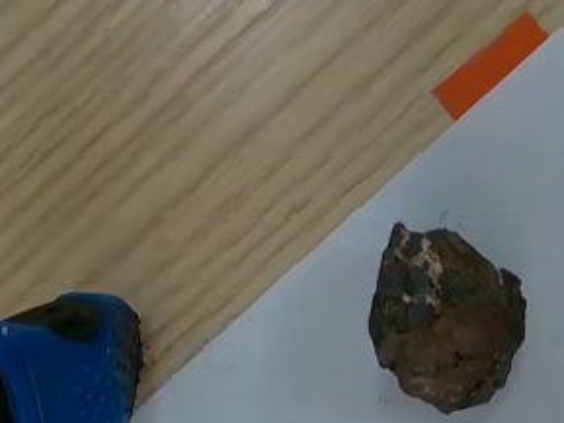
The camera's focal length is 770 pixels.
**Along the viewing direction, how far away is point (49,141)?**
125 millimetres

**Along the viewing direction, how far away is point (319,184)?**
120 millimetres

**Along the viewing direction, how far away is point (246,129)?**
122 millimetres

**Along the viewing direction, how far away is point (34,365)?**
90 millimetres

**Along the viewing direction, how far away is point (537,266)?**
116 millimetres

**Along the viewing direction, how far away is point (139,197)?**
123 millimetres

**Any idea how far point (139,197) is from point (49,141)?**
16 millimetres

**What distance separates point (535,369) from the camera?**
114 millimetres

